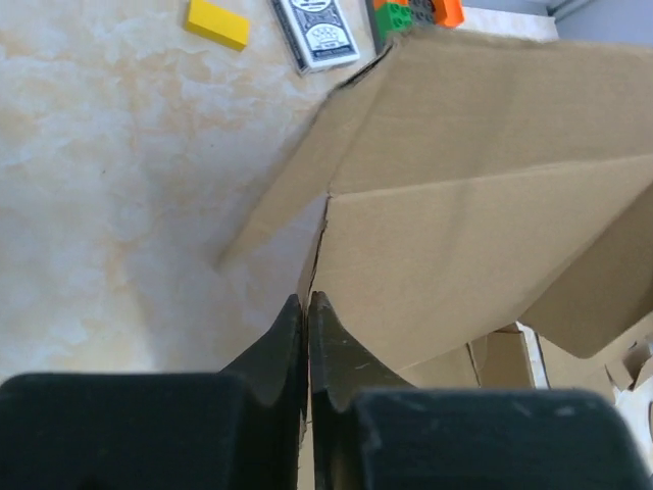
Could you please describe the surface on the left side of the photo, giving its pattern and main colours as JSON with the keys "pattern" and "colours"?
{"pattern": "marbled", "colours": ["cream", "beige"]}

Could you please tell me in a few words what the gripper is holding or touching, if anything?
The edge of a cardboard box

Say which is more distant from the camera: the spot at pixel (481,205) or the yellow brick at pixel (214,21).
The yellow brick is deeper.

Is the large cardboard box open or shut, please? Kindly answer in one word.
Open

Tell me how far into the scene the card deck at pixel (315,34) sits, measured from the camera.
It's about 40 cm away.

